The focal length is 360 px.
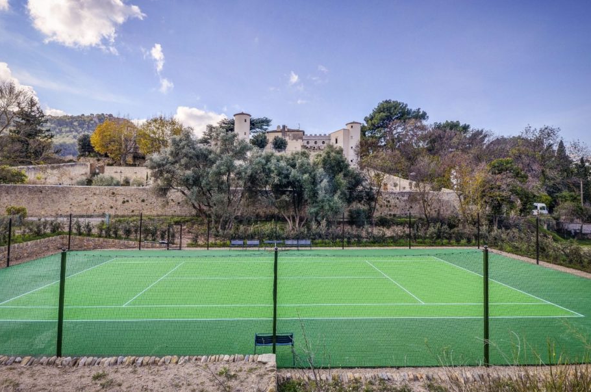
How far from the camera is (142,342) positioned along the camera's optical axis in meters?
6.09

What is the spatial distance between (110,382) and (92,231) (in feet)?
52.6

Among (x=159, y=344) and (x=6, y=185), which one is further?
(x=6, y=185)

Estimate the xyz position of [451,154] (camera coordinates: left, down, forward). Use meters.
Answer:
(-13.81, -3.71, 31.87)

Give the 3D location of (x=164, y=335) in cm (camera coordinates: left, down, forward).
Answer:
(235, 250, 641)

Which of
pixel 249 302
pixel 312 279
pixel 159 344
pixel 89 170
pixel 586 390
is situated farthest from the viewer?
pixel 89 170

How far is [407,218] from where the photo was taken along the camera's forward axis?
80.4 feet

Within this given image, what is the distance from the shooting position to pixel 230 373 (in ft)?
15.3

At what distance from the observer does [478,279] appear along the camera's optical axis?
452 inches

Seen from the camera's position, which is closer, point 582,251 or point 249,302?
point 249,302

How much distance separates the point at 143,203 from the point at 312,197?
13881mm

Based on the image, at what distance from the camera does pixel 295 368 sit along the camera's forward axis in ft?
16.2

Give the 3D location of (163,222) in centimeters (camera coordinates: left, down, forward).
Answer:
(865, 169, 2322)

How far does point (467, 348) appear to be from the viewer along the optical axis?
5982mm

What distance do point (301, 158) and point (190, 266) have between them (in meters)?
11.3

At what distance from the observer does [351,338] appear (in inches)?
250

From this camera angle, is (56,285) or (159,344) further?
(56,285)

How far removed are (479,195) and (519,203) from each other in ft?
9.61

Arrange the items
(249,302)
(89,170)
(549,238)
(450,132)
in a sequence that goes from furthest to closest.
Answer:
(450,132) > (89,170) > (549,238) > (249,302)

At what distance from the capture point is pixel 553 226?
22961mm

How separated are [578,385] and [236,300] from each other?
7.34 metres

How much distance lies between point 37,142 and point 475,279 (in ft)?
131

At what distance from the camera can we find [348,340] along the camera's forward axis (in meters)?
6.23
